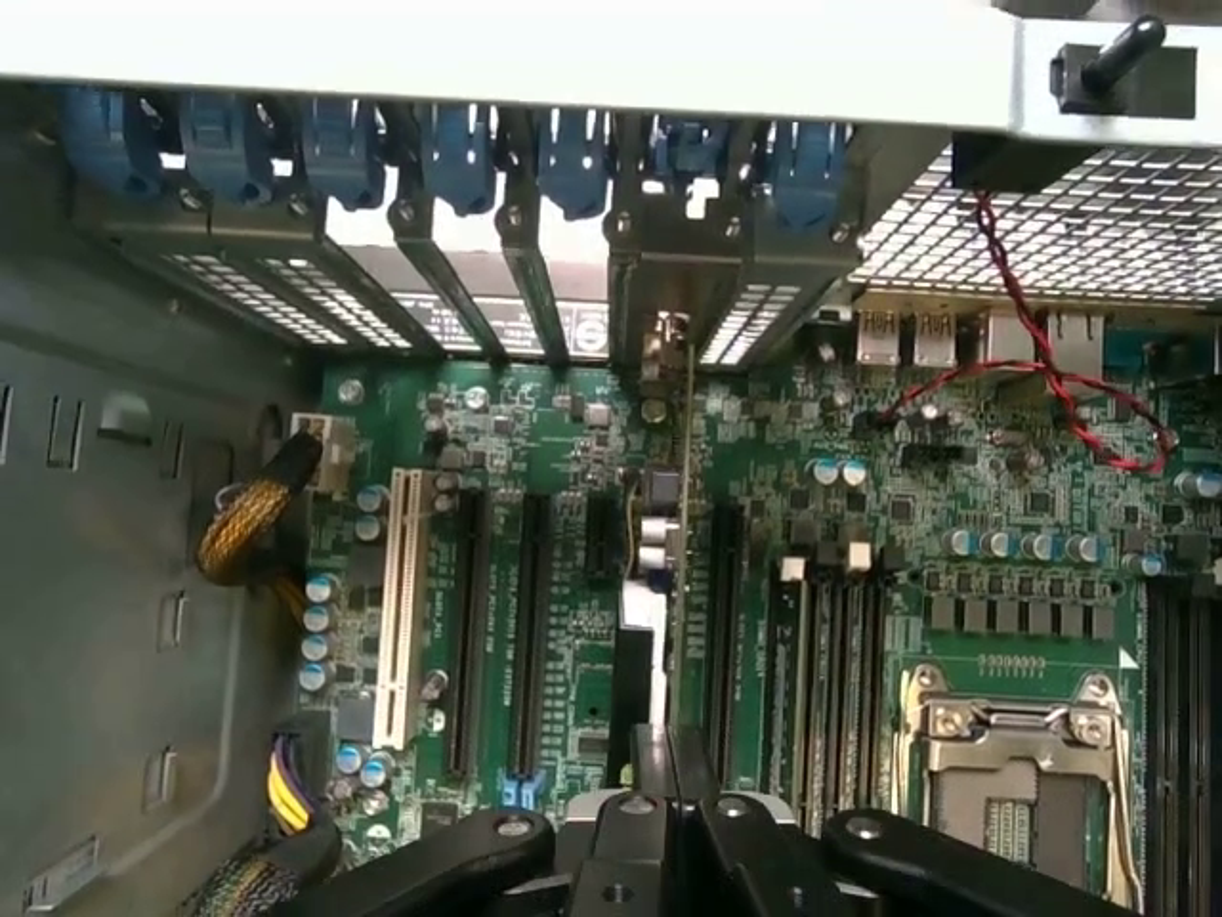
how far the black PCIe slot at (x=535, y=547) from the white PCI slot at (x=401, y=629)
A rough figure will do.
5 centimeters.

